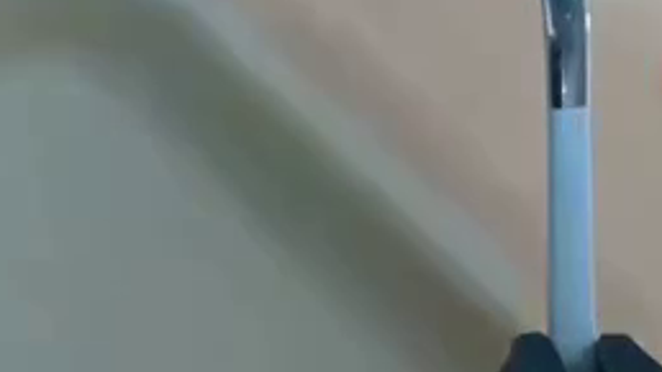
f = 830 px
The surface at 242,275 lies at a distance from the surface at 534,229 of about 84 millimetres.
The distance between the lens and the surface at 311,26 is 266 millimetres.
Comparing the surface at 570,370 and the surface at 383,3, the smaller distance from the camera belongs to the surface at 570,370.
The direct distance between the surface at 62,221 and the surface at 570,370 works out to 196 millimetres.
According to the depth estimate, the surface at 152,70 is 265 millimetres from the camera.
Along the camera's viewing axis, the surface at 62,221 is 258 millimetres out.
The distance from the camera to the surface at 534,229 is 236 millimetres.
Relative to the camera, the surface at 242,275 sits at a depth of 245 millimetres.
